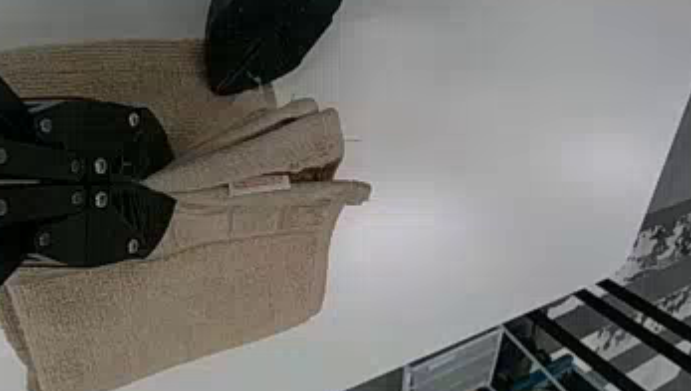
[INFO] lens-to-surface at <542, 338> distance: 95 inches
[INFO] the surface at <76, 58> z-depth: 9 inches
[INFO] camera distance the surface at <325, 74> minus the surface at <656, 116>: -8 inches
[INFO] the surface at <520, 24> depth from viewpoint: 14 inches
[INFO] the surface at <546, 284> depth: 22 inches
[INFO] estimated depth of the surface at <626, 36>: 17 inches
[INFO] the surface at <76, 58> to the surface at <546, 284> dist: 21 inches
